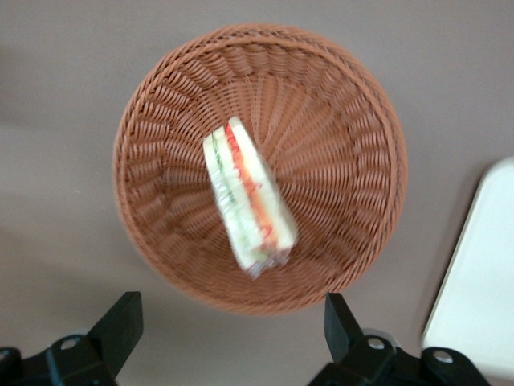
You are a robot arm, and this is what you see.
How wide is the sandwich, so I know how far to open the claw? Reply in plain English.
Answer: Something like 5.6 cm.
Which is closer to where the photo was taken from, the cream tray or the sandwich? Reply in plain English.
Answer: The sandwich is nearer the lens.
Grasp planning: width of the round reddish-brown basket? Reply in plain English.
Answer: That'd be about 28.5 cm.
Distance of the round reddish-brown basket from the lens? Reply in plain English.
Answer: Around 31.6 cm.
